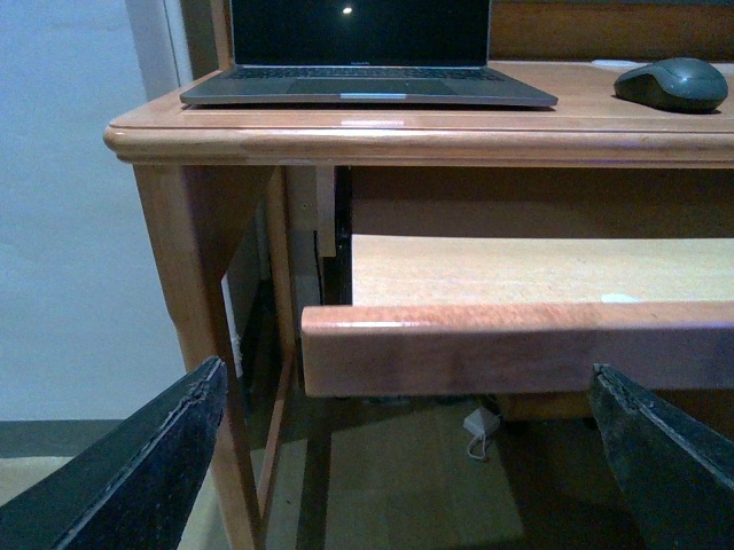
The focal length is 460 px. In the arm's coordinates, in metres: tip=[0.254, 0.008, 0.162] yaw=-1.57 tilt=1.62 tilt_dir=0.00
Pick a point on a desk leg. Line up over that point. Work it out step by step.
Desk leg: at (196, 288)
Going straight down, the gripper lands: below the image
Offset right in the image ≈ -0.140 m
Offset up in the image ≈ 0.241 m
Image right, in the arm's axes = (cos(yaw), sin(yaw)) = (cos(-1.57), sin(-1.57)) = (0.001, -1.000)
Image up, in the arm's axes = (-sin(yaw), cos(yaw)) = (1.000, 0.001)
Move = offset right * image right + offset up * image up = -0.140 * (0.001, -1.000) + 0.241 * (1.000, 0.001) = (0.241, 0.140) m
New position = tip + move = (0.254, 0.008) + (0.241, 0.140) = (0.495, 0.148) m
Length of the move = sqrt(0.241^2 + 0.140^2) = 0.279 m
Already lined up (within 0.02 m)? 0.279 >= 0.02, so no
